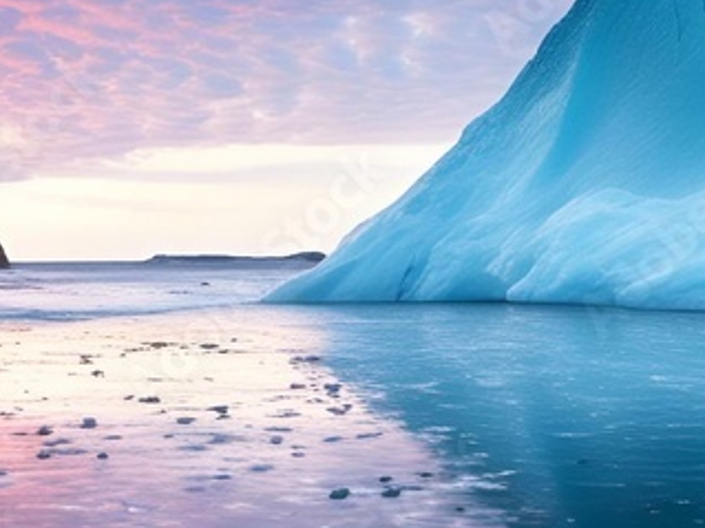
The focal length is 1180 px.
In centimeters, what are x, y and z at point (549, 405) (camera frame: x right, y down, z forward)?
(202, 142, 1199)

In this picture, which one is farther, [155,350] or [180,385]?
[155,350]

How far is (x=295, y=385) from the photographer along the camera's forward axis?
46.7ft

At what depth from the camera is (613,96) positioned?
37.5m

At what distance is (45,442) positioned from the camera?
9.93 m

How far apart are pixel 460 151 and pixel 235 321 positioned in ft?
36.9

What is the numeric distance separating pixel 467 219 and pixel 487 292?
2383mm

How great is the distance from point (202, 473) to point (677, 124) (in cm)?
3111

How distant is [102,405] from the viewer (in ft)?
41.1

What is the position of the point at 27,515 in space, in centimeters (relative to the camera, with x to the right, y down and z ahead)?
(-183, 142, 711)

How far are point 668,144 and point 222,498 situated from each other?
3134 centimetres

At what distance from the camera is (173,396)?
1326cm

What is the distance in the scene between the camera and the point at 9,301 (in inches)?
1765

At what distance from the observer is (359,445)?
9613mm

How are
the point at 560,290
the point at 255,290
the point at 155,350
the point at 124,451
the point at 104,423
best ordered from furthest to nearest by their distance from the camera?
the point at 255,290 → the point at 560,290 → the point at 155,350 → the point at 104,423 → the point at 124,451

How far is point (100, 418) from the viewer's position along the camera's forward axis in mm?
11437

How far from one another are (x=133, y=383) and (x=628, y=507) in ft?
29.2

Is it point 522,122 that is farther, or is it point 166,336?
point 522,122

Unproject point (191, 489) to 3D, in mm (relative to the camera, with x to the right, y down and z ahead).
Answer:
(-1002, 1420, 7801)

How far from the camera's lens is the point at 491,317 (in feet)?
97.0

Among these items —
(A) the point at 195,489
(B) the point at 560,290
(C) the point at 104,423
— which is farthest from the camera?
(B) the point at 560,290

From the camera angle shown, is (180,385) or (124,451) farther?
(180,385)

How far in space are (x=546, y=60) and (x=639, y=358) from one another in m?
23.2
